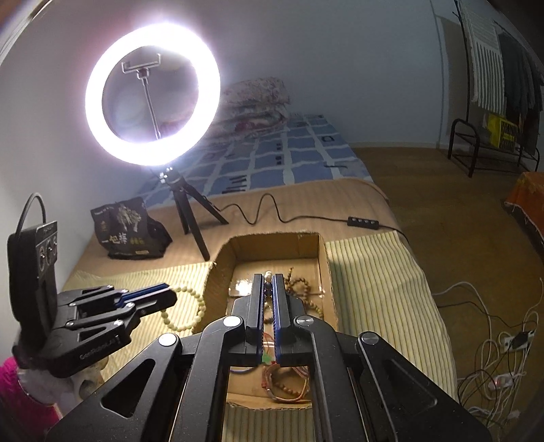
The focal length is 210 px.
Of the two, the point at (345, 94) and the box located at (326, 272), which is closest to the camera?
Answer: The box located at (326, 272).
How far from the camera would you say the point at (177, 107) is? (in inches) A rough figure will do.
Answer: Approximately 11 in.
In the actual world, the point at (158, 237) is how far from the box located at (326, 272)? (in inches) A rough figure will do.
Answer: Approximately 15 in.
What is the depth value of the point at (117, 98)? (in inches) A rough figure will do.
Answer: Approximately 9 in.
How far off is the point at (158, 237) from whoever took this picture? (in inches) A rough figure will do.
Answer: Approximately 18 in.
